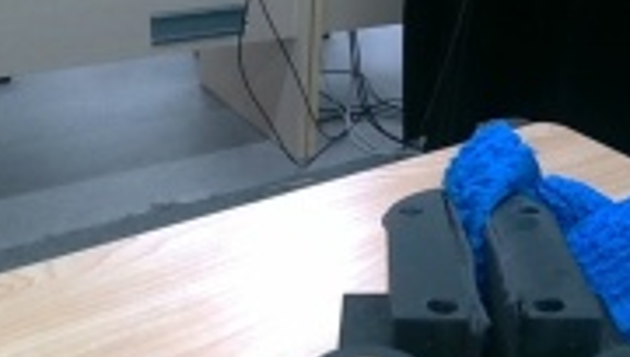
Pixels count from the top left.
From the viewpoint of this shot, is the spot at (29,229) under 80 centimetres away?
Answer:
no
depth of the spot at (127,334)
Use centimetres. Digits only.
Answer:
43.7
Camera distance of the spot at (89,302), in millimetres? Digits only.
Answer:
461
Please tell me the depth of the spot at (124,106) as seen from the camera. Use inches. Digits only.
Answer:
82.0
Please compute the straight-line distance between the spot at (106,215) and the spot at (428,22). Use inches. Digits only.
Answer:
31.0
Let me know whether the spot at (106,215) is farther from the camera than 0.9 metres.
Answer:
yes
